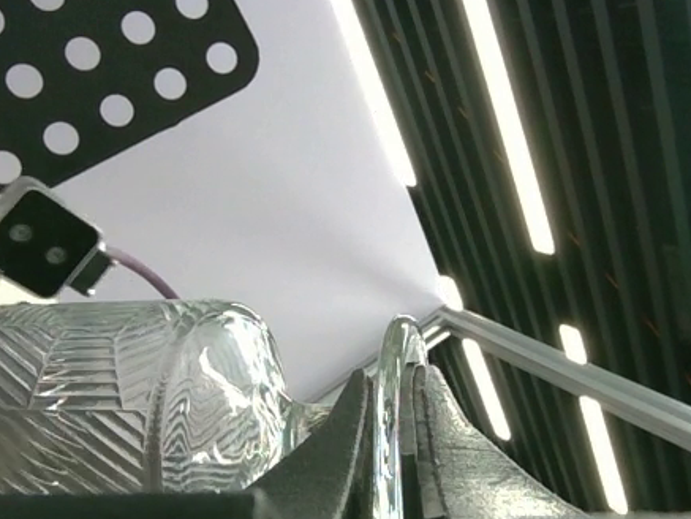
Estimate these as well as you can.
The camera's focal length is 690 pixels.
- What's the camera depth reading for the spot at column 606, row 353 in m? Format: JSON
- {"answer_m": 2.65}
- camera to the spot at column 427, row 173 longer than camera to the spot at column 370, row 284? Format: JSON
- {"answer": true}
- Camera distance of the spot at column 473, row 114 in m? Format: JSON
- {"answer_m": 2.61}
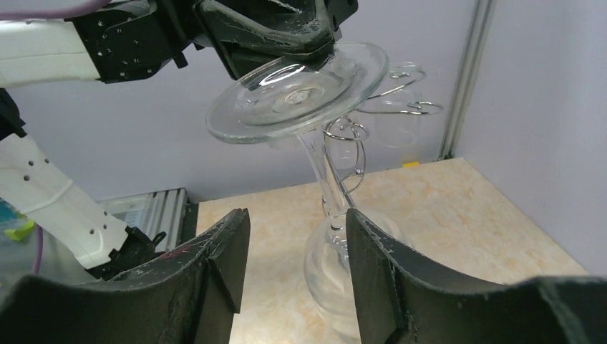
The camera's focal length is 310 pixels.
- What's the camera depth reading for the spot at column 235, row 230 in m? Format: JSON
- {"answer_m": 0.12}
- camera to the spot at column 469, row 98 longer than camera to the spot at column 233, row 46? Format: JSON
- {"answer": true}
- Camera distance of the spot at column 213, row 142 in m? Format: JSON
- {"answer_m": 0.74}
